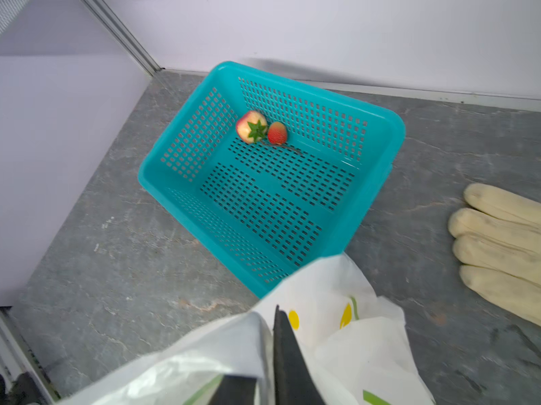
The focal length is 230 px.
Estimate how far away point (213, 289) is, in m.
0.391
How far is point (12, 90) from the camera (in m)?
0.486
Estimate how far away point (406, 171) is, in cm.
35.2
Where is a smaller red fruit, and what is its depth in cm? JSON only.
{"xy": [277, 134], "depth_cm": 41.6}
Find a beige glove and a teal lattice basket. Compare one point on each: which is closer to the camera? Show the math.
Beige glove: at (520, 245), depth ≈ 27.3 cm
Teal lattice basket: at (272, 206), depth ≈ 40.9 cm
Depths: 27.3 < 40.9
Closer: beige glove
